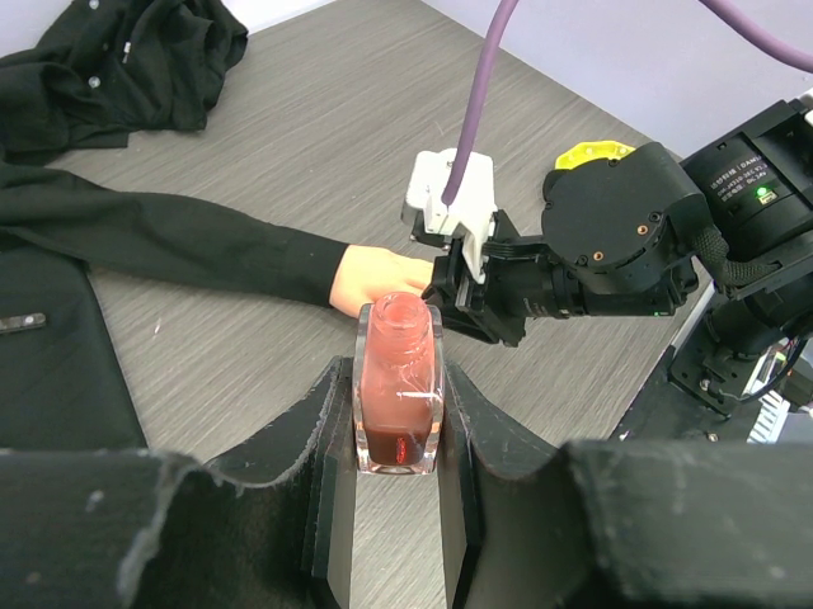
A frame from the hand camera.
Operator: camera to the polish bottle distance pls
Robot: ~4.2 in
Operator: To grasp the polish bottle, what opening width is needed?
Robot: ~0.8 in
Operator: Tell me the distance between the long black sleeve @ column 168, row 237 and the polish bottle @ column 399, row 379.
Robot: ~16.5 in
